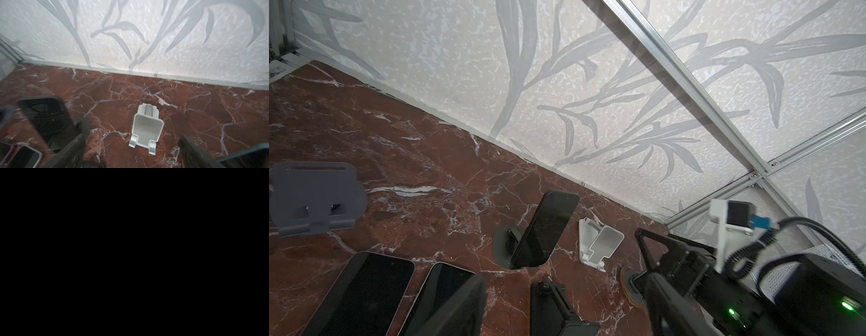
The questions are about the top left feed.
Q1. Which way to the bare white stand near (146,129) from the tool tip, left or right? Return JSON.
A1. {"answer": "right"}

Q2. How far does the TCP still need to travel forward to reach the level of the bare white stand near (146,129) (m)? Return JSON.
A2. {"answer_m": 0.09}

